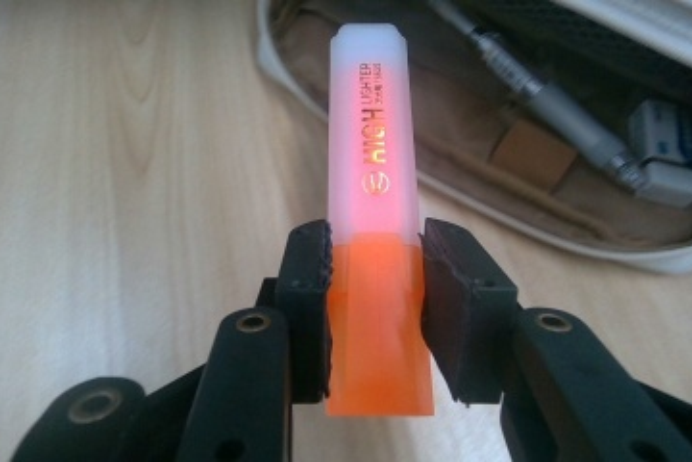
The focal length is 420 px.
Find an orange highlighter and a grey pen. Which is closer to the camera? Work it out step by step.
Orange highlighter: pixel (381, 359), depth ≈ 7.9 cm
Grey pen: pixel (602, 149), depth ≈ 15.1 cm
Comparison: 7.9 < 15.1
Answer: orange highlighter
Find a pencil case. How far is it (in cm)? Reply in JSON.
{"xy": [496, 160], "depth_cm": 15.9}
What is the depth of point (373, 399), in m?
0.08
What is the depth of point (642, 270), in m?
0.15
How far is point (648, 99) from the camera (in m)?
0.17
